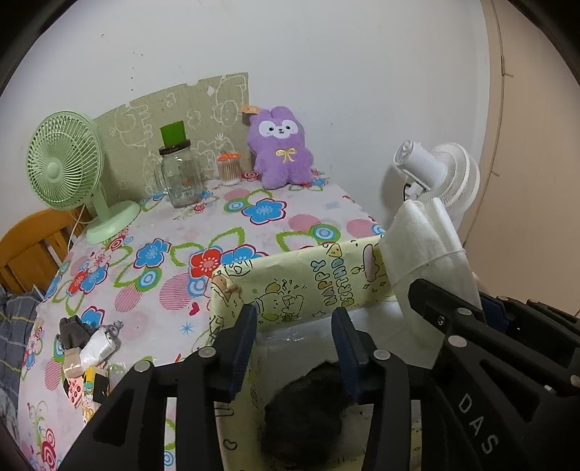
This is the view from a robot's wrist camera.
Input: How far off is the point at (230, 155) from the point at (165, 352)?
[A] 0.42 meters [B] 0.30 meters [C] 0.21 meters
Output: [A] 0.42 meters
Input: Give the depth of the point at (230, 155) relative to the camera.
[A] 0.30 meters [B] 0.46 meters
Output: [B] 0.46 meters
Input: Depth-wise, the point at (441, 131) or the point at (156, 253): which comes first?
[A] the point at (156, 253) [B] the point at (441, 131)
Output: [A] the point at (156, 253)
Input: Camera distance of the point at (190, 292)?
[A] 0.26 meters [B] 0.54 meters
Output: [A] 0.26 meters
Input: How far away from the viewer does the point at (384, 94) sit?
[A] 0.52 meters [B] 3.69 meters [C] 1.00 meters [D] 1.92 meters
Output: [A] 0.52 meters
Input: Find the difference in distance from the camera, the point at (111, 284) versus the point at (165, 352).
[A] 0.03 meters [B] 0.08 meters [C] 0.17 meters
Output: [B] 0.08 meters
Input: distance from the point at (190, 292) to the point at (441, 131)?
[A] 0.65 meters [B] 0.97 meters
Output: [B] 0.97 meters
